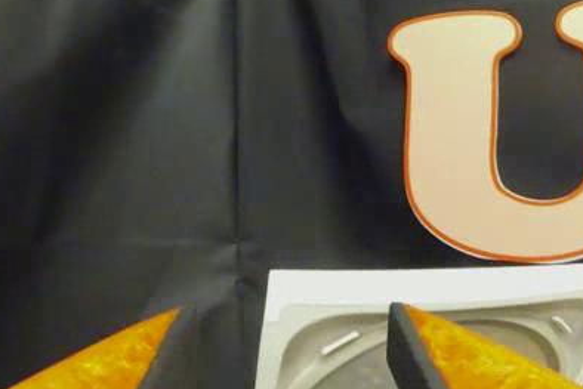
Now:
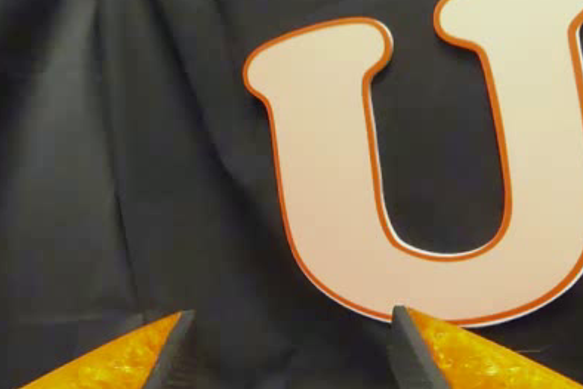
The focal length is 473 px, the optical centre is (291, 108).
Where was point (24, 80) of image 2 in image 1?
[169, 16]
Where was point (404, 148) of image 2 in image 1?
[516, 116]
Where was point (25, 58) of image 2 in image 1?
out of view
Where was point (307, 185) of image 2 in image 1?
[428, 138]
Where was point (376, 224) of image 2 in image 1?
[486, 169]
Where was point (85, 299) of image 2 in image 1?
[188, 222]
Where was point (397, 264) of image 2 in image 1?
[494, 204]
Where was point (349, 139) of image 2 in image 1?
[472, 104]
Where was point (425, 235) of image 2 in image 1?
[522, 183]
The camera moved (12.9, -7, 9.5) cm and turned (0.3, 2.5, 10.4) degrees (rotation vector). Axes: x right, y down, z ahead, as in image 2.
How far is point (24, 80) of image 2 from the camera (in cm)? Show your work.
In image 1: (169, 16)
Lens distortion: too large to triangulate
Depth ~ 57.7 cm
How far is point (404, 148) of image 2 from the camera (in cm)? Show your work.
In image 1: (516, 116)
Lens distortion: too large to triangulate
Depth ~ 40.6 cm
